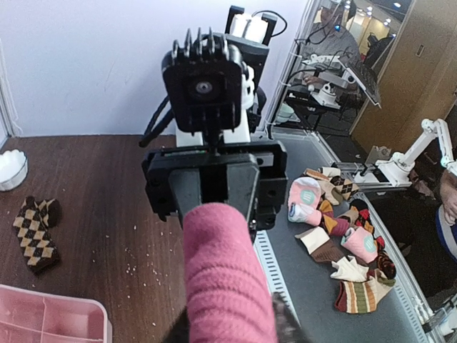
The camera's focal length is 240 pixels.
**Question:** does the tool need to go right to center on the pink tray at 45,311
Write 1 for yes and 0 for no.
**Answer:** 0

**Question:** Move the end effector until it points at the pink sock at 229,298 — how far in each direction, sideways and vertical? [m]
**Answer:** 0.002 m to the left and 0.031 m up

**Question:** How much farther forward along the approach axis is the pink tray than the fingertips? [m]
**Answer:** Approximately 0.091 m

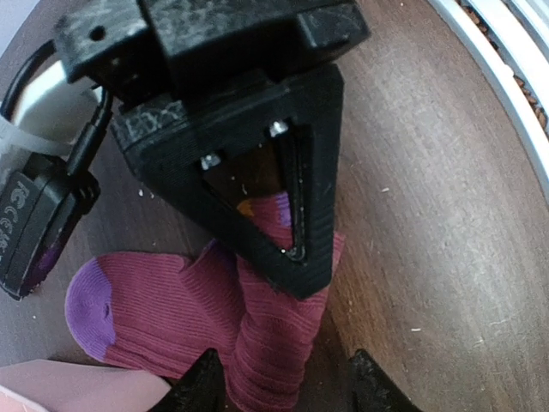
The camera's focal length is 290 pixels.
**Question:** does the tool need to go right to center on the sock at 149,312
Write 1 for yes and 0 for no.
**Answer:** 0

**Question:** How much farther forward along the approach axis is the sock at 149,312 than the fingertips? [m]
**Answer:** Approximately 0.052 m

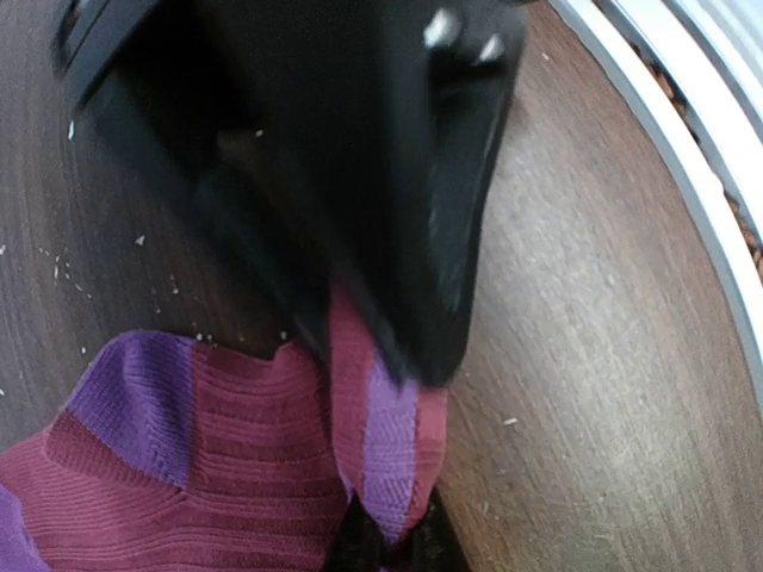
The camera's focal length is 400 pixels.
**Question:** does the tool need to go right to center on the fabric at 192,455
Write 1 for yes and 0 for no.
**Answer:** 0

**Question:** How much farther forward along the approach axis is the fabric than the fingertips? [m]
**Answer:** Approximately 0.012 m

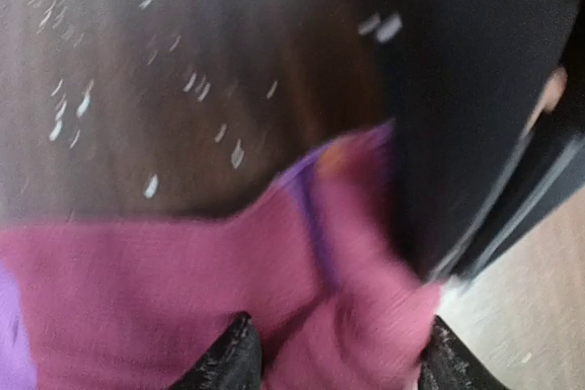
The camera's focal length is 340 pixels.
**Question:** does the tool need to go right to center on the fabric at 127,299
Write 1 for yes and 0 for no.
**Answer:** 0

